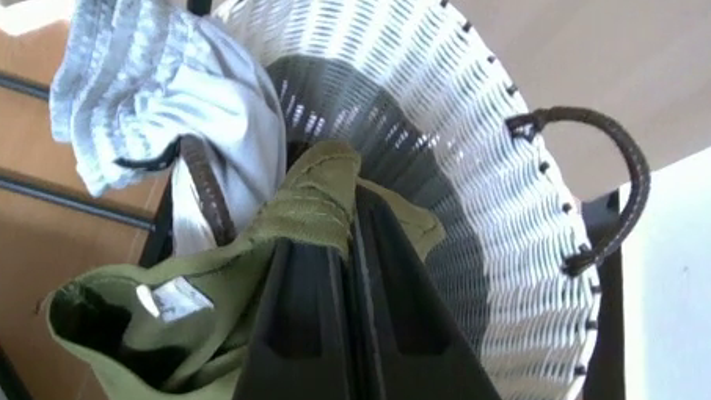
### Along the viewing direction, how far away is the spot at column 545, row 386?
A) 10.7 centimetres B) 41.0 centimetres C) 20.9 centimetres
B

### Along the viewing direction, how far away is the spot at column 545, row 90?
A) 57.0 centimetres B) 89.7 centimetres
B

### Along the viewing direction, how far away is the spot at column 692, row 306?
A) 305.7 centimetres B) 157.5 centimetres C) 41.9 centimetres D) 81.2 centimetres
D

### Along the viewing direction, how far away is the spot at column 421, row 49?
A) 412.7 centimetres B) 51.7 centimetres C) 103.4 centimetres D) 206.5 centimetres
B

